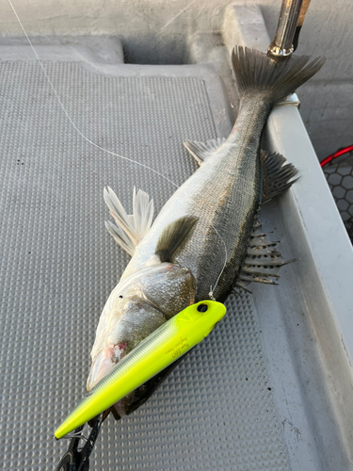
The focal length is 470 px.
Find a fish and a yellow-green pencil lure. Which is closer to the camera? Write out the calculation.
Fish: pixel (200, 224), depth ≈ 50.6 cm
Yellow-green pencil lure: pixel (147, 361), depth ≈ 38.0 cm
Compare the depths: 38.0 < 50.6
Answer: yellow-green pencil lure
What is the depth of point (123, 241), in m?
0.546
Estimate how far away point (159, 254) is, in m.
0.484
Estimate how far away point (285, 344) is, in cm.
53.0
